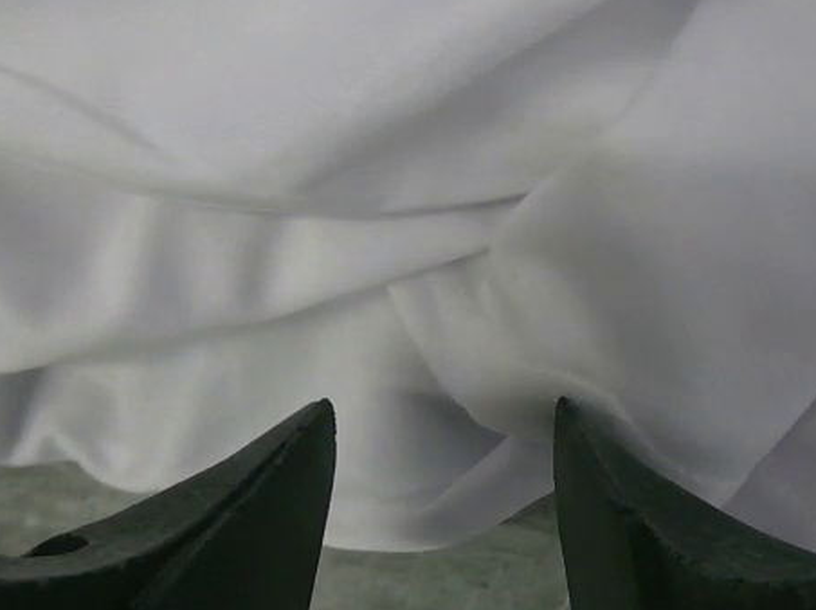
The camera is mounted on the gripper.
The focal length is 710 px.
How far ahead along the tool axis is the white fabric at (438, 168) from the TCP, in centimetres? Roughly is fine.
4
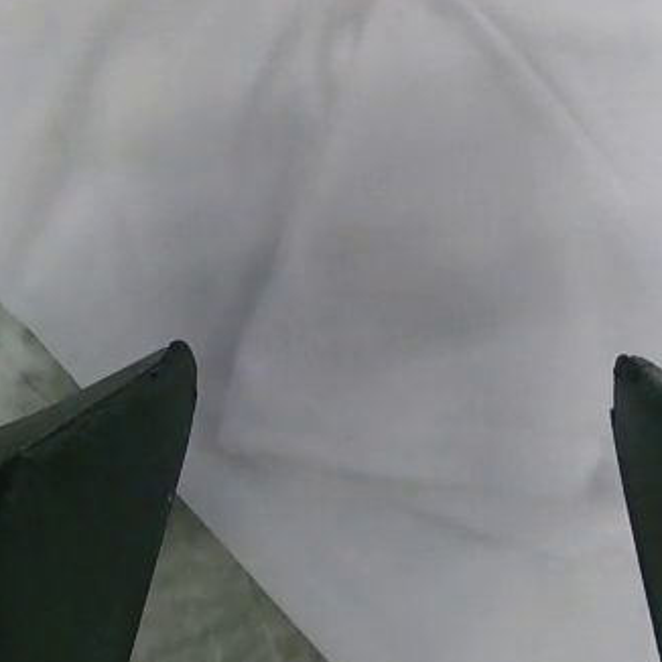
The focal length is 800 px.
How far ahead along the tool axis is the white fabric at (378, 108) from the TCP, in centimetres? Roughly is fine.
9
